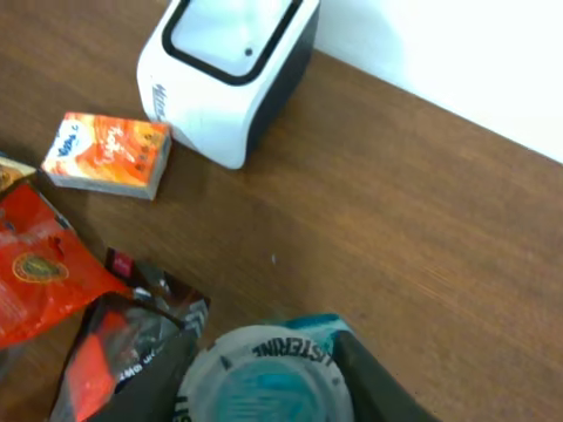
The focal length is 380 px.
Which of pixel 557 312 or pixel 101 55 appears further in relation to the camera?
pixel 101 55

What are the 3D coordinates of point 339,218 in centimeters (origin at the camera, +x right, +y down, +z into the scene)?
(4.1, 0.5, 27.3)

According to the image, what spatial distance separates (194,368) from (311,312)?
0.587 feet

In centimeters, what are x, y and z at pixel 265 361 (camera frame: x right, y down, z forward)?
(-0.3, 3.0, 7.5)

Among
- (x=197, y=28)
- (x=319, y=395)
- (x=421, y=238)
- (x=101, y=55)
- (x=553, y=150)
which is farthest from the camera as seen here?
(x=101, y=55)

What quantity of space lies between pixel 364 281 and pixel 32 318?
0.645 feet

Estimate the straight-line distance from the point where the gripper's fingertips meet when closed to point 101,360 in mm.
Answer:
150

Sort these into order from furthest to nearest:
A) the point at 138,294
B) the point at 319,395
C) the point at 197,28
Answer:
the point at 197,28 > the point at 138,294 > the point at 319,395

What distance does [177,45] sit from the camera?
0.246 meters

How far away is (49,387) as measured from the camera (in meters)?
0.219

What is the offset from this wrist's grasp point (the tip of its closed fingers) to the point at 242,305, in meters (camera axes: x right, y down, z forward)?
(-0.020, 0.026, 0.150)

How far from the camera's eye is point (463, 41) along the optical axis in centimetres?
27.1

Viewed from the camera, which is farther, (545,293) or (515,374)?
(545,293)

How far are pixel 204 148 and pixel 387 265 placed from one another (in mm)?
153

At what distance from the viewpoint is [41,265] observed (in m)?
0.209

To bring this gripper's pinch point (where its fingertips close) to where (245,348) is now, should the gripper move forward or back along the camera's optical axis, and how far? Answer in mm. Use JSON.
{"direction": "back", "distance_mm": 20}

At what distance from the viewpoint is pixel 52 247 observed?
0.227 meters

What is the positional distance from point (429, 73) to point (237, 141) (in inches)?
6.60

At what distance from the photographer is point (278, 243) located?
0.865ft

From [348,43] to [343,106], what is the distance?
0.055 m

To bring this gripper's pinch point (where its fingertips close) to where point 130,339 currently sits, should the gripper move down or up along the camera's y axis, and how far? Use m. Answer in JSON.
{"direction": "down", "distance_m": 0.038}

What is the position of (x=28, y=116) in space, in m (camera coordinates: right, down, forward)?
(-0.205, -0.077, 0.296)

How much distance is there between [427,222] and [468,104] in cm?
10.9

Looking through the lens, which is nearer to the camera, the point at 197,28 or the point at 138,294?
the point at 138,294

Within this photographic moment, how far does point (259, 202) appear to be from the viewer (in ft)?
0.904

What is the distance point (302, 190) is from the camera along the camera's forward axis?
11.05 inches

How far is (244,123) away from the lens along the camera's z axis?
0.238 metres
